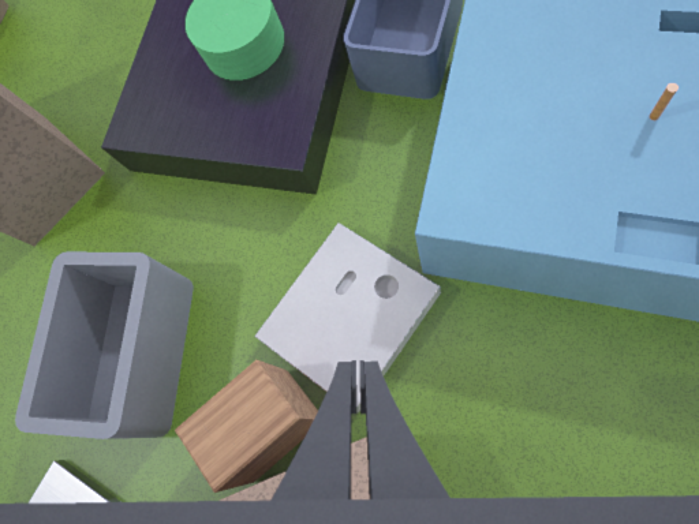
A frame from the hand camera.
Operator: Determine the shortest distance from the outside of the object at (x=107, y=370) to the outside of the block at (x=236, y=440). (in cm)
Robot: About 3.0 cm.
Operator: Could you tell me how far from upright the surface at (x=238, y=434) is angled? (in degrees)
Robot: About 90 degrees.
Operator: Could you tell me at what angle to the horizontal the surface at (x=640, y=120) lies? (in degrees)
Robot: About 0 degrees.
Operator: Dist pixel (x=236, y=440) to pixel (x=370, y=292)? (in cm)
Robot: About 10.4 cm.
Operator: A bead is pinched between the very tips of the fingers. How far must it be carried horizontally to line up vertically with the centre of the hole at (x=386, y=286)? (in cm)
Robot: About 5.9 cm.
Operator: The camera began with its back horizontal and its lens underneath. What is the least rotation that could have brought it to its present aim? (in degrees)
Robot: About 21 degrees.
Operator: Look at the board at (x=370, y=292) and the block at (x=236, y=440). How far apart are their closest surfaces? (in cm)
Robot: About 0.5 cm.
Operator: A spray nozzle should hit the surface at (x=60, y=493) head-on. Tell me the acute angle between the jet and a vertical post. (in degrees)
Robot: About 0 degrees.
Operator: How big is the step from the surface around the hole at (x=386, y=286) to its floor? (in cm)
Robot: About 0.8 cm.
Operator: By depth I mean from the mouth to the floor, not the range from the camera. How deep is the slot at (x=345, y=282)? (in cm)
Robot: About 0.4 cm.
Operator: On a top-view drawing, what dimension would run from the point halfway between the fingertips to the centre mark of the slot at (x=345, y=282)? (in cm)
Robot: About 6.8 cm.
